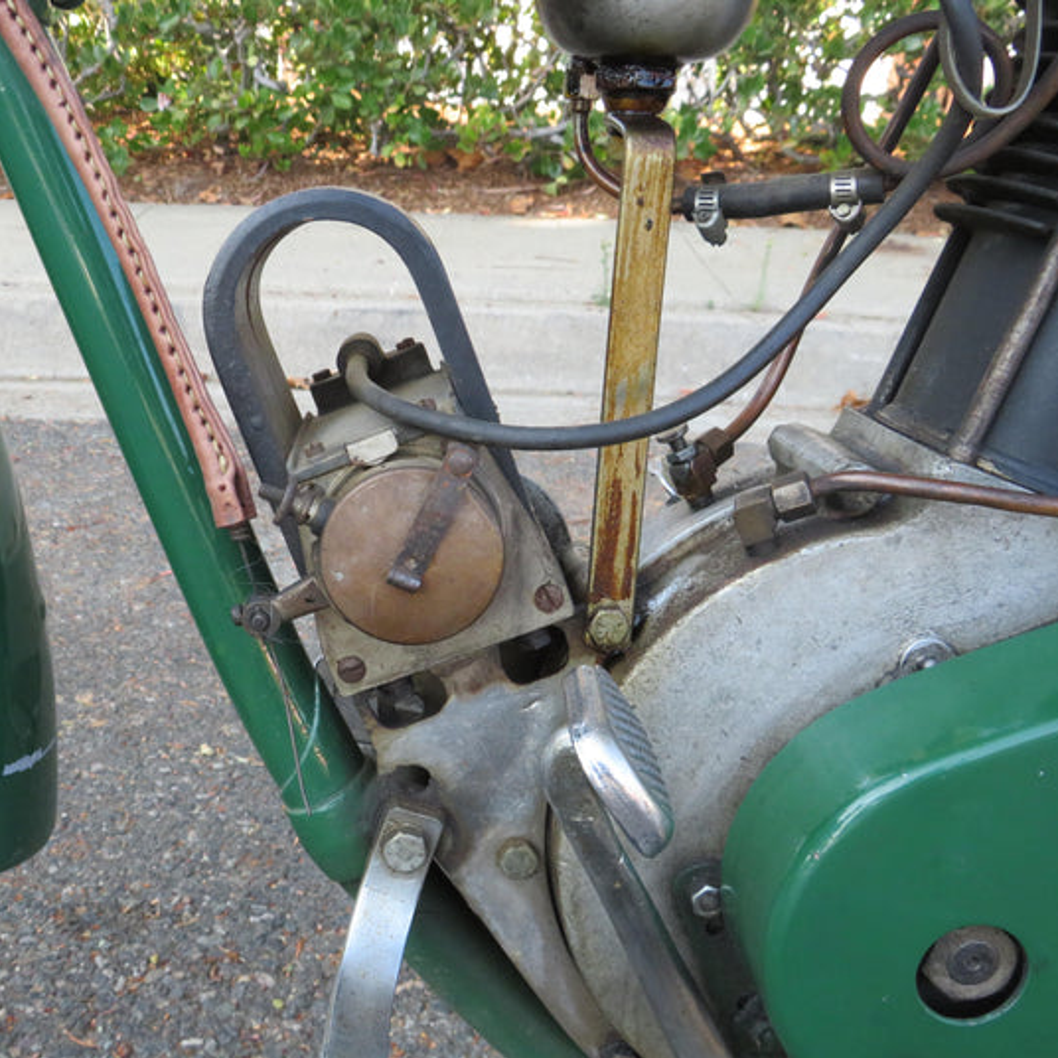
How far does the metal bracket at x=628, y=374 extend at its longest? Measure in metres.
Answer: roughly 0.189 m
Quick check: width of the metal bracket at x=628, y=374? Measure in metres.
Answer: roughly 0.017 m
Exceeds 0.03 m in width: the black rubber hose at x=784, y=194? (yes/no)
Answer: no
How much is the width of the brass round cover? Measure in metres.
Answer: roughly 0.064 m
